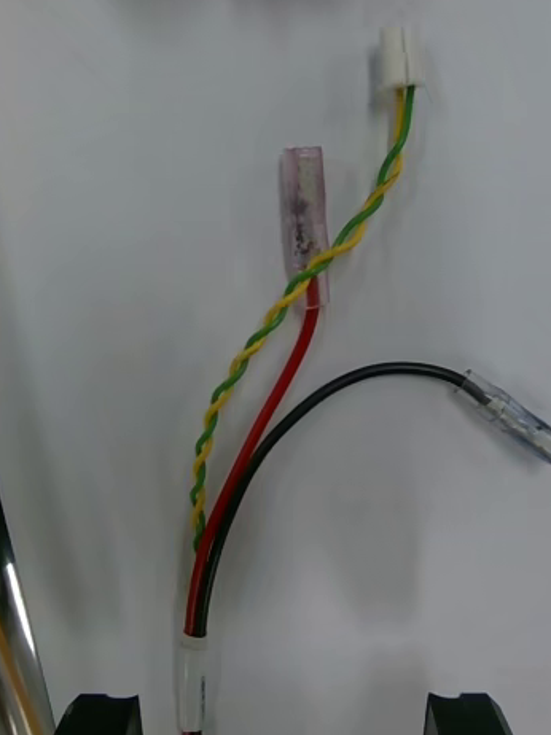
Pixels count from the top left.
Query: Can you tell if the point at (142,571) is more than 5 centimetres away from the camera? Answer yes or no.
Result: Yes.
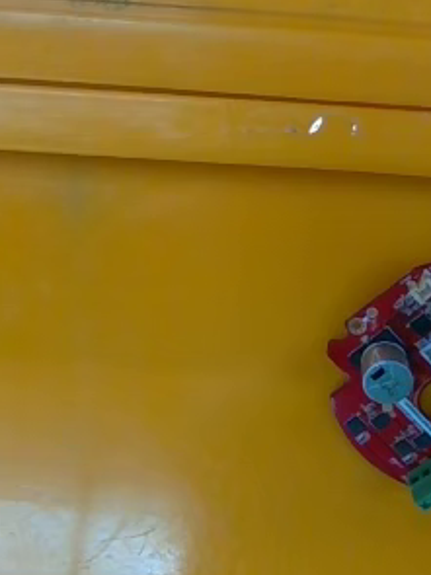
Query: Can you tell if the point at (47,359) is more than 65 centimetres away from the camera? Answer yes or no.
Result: No.
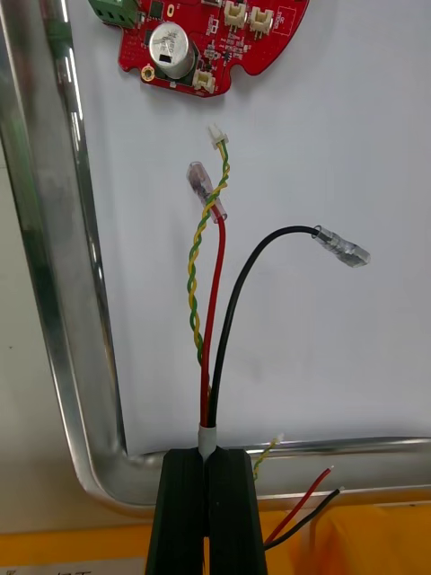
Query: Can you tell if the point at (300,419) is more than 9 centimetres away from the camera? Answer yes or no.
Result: Yes.
